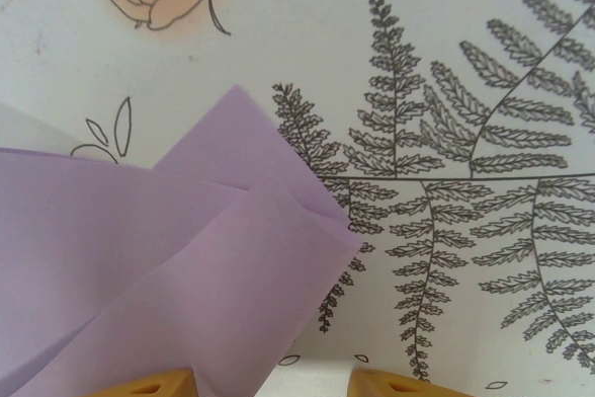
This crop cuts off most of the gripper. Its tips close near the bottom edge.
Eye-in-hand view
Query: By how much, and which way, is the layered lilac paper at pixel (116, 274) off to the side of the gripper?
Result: Left 31 mm.
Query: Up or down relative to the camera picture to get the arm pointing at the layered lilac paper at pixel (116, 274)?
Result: Up.
